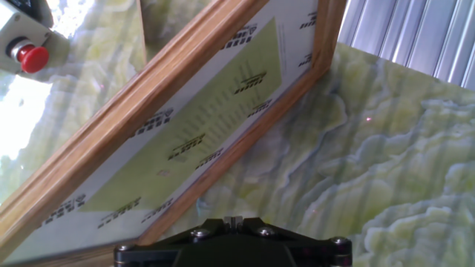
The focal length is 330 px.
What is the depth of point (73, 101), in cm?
42.3
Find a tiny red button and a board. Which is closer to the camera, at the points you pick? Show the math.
Tiny red button: pixel (33, 55), depth ≈ 37.6 cm
Board: pixel (121, 181), depth ≈ 24.6 cm
Depths: 24.6 < 37.6
Closer to the camera: board
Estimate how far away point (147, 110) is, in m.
0.184
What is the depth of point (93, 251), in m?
0.308
